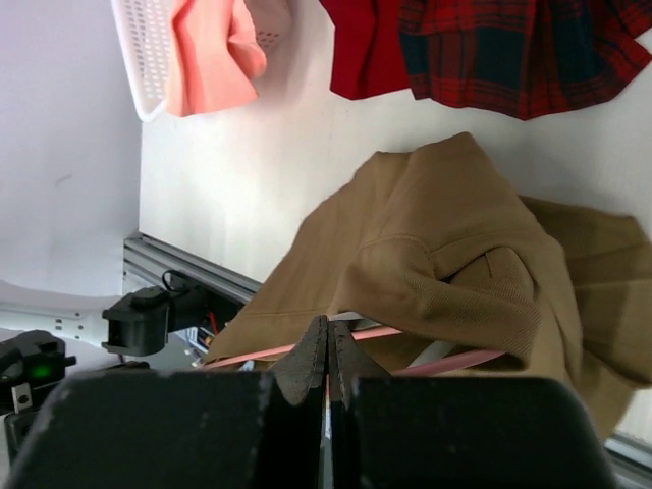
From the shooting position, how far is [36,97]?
661mm

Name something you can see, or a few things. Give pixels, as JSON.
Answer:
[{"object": "skirt", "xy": [438, 234]}]

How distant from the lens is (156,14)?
23.73 inches

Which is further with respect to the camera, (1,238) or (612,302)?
(1,238)

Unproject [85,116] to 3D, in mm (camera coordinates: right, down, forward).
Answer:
(-448, -237, 720)

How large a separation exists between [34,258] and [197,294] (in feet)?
1.133

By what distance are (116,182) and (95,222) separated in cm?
8.8

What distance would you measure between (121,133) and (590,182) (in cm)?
78.6

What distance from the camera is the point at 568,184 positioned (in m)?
0.317

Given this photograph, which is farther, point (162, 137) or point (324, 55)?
point (162, 137)

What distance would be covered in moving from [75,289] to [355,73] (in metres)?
0.695

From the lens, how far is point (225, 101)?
447 mm

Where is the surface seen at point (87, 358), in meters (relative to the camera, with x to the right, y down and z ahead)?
(-0.497, 0.228, 0.804)

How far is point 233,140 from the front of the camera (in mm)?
586

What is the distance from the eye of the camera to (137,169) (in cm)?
80.9

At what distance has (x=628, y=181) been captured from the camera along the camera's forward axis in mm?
292

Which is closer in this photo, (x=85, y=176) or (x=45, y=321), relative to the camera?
(x=45, y=321)

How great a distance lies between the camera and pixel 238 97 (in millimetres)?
443
